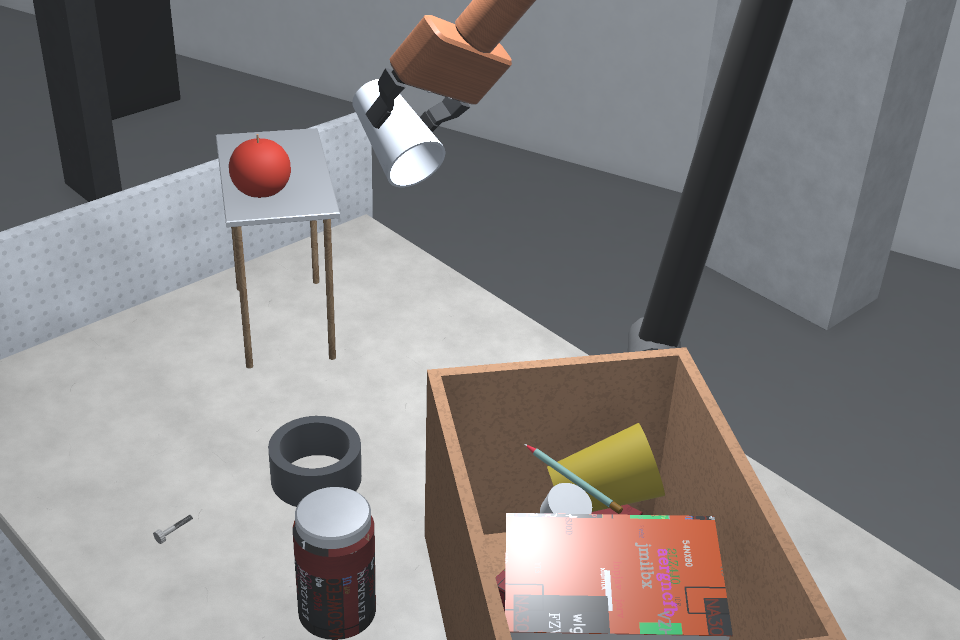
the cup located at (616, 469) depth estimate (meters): 1.17
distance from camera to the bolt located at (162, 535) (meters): 1.28
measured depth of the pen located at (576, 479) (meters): 1.15
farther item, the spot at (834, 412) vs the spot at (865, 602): spot at (834, 412)
